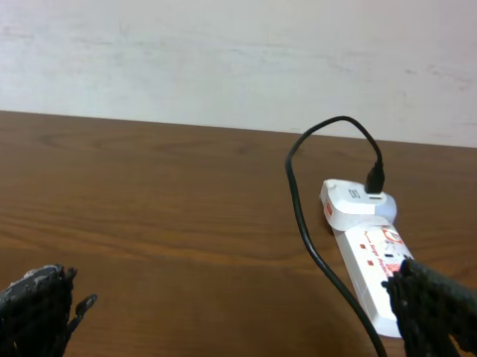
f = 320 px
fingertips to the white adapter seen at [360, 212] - 271mm.
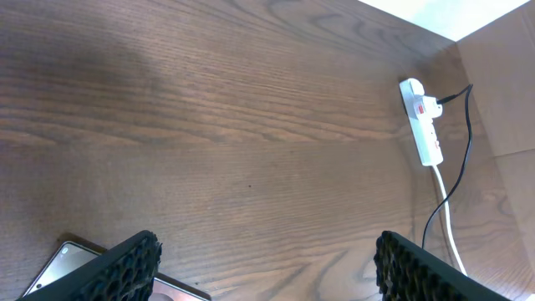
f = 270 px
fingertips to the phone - 237mm.
